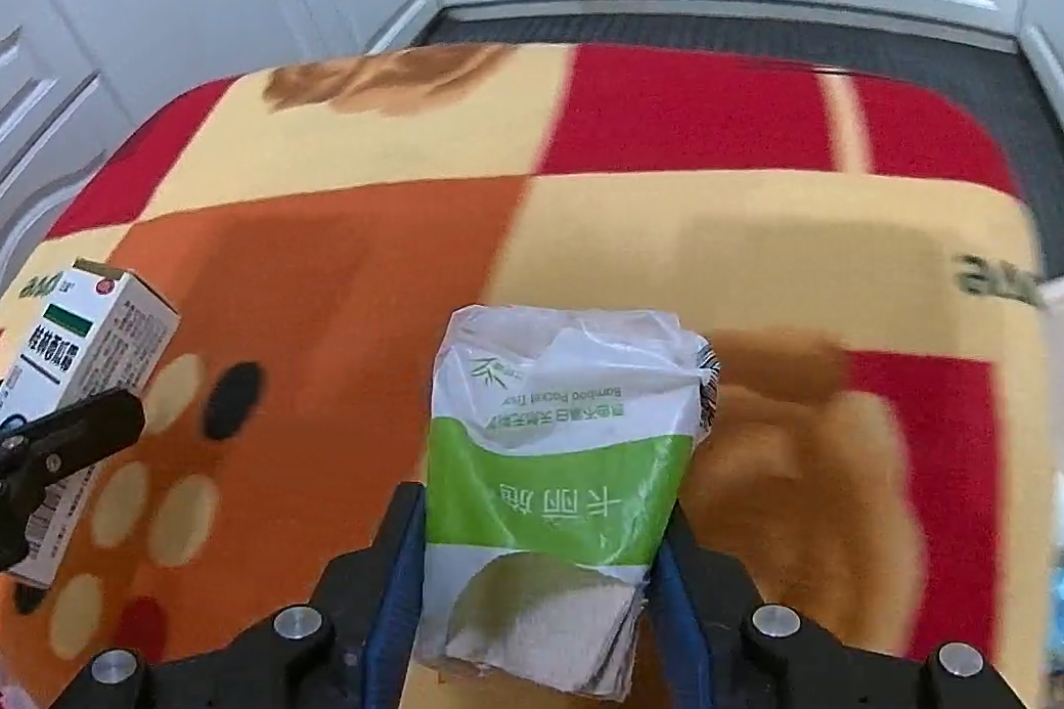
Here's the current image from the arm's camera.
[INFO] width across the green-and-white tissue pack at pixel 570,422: 0.042 m
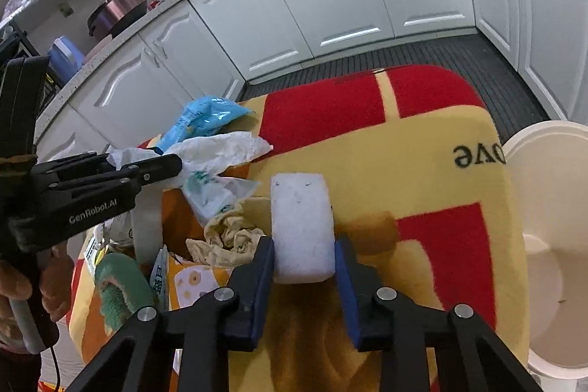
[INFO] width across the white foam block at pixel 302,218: 0.029 m
